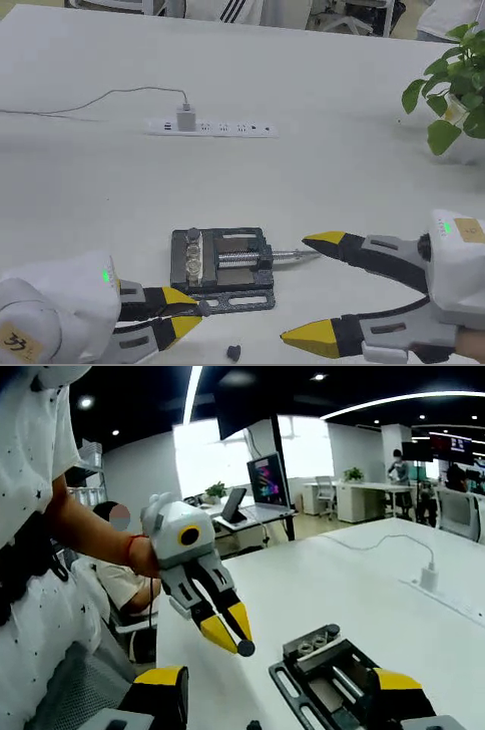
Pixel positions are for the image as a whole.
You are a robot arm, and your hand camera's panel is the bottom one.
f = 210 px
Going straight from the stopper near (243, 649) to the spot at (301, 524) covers 3818 millimetres.
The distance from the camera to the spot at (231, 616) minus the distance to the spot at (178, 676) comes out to 106 millimetres.
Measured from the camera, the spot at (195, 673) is 294 millimetres away.
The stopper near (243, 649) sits 200 millimetres from the camera.
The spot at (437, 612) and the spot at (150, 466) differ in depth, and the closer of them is the spot at (437, 612).
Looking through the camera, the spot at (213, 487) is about 3183 millimetres away.
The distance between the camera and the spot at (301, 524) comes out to 3820 millimetres.
